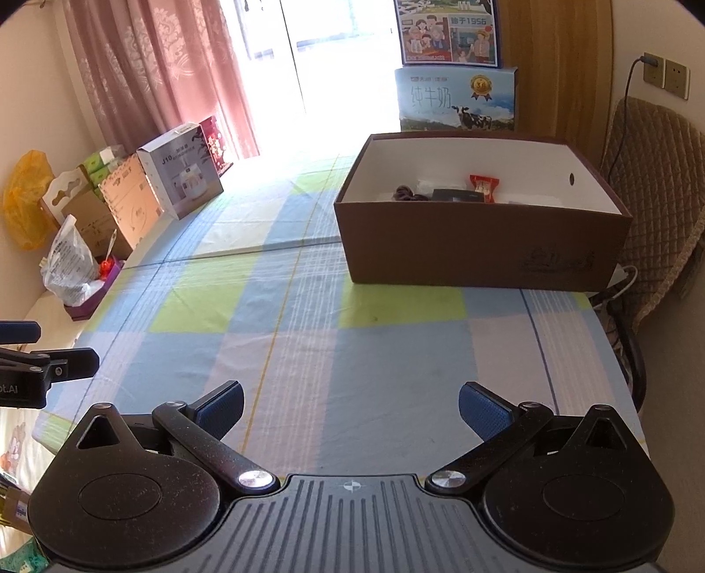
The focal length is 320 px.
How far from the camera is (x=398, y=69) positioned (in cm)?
58.6

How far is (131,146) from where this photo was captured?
1528 mm

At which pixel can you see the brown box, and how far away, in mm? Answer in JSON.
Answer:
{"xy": [480, 247], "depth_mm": 333}

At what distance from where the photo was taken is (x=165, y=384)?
34.8cm

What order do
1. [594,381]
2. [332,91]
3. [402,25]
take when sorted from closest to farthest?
[594,381], [402,25], [332,91]

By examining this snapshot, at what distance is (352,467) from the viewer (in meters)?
0.256

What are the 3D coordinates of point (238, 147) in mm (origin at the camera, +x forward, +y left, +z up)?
(1552, 602, 842)

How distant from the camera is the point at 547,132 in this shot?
713 millimetres

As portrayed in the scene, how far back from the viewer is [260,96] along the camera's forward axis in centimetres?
143.7

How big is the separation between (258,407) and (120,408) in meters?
0.201

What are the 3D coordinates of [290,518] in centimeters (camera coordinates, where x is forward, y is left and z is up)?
(4.7, 1.0, -3.6)

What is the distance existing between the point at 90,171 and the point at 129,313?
1.311 m

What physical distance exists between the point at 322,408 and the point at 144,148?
0.641 metres

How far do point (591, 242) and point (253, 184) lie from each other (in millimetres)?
680

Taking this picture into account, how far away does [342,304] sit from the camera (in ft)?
1.302

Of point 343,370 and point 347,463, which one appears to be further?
point 343,370

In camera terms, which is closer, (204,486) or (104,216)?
(204,486)

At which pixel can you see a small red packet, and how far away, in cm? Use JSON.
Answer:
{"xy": [484, 186], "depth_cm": 47.9}

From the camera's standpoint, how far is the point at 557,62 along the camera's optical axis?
0.555 meters
